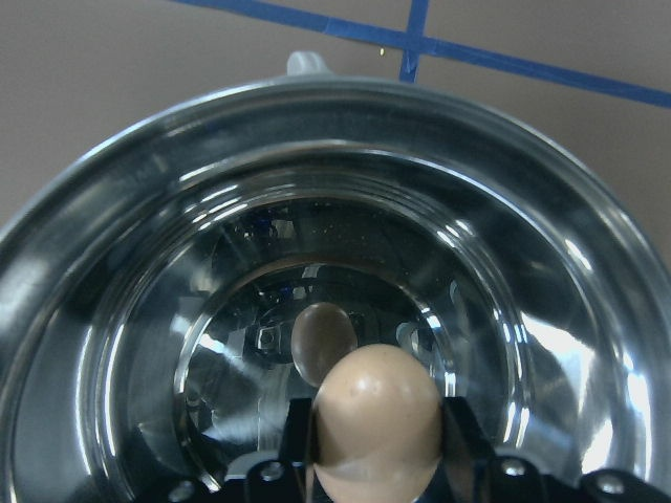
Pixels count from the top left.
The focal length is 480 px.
(1) the spot at (262, 183) further than 40 centimetres from cam
True or false?
Solution: false
(2) Find the distance between the spot at (283, 97) and the spot at (396, 269). Round it.
Solution: 12 centimetres
(3) What's the depth to the spot at (307, 153)? Round it.
Solution: 16 centimetres
